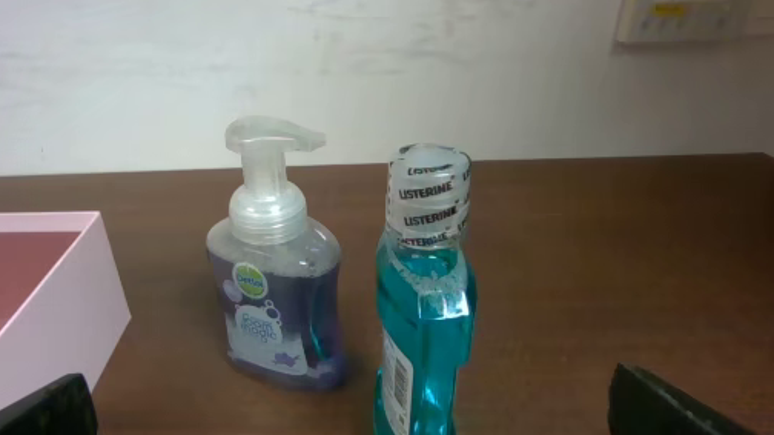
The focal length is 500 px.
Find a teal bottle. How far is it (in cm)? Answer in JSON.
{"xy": [426, 282], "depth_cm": 19.0}
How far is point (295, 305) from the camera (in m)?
0.275
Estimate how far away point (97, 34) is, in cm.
55.0
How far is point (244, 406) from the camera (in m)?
0.306
